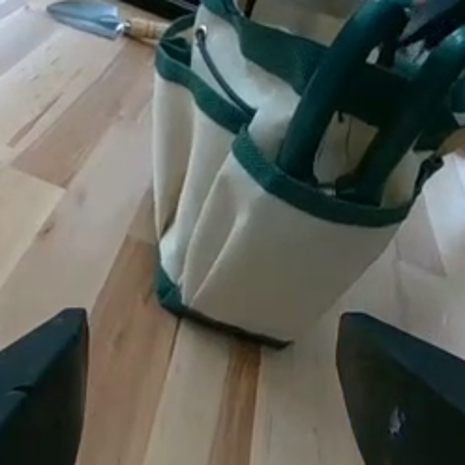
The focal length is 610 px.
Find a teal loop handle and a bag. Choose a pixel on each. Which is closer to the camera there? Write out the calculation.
Teal loop handle: pixel (374, 25), depth ~ 19.1 cm
Bag: pixel (302, 132), depth ~ 22.2 cm
Depths: 19.1 < 22.2
Answer: teal loop handle
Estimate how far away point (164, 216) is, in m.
0.315
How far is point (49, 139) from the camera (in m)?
0.417
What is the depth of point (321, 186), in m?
0.237
